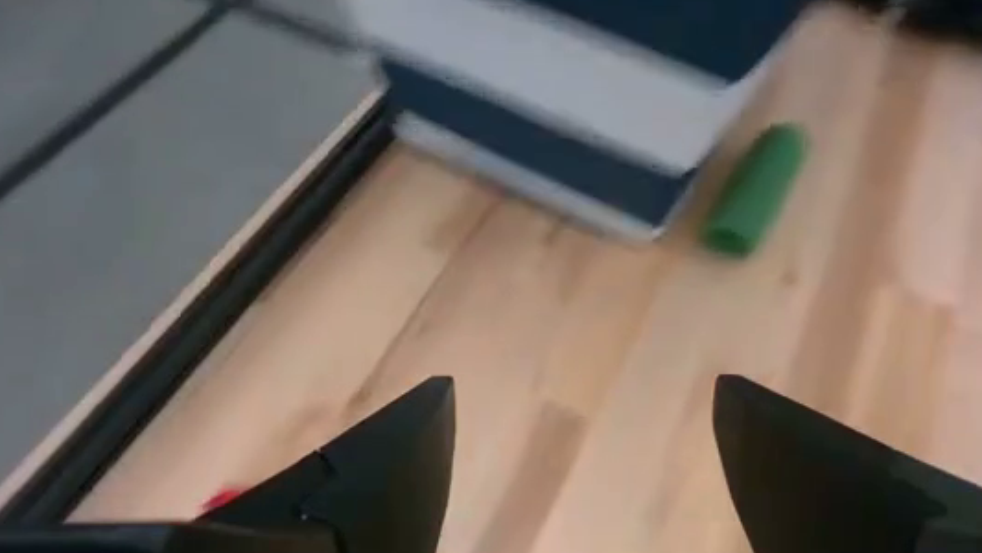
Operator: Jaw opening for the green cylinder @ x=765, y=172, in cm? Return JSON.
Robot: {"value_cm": 3.9}
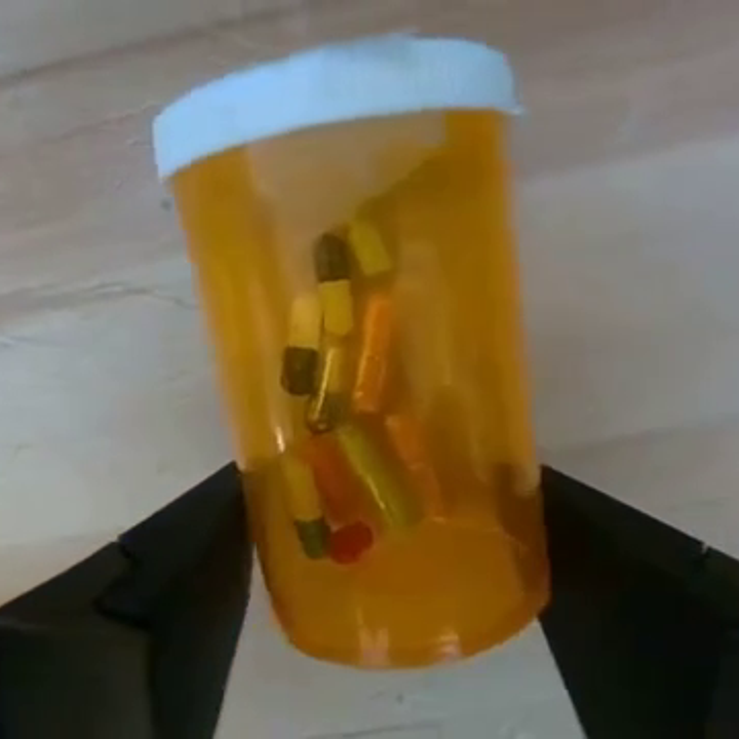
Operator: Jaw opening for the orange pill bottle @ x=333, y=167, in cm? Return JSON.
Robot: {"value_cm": 4.5}
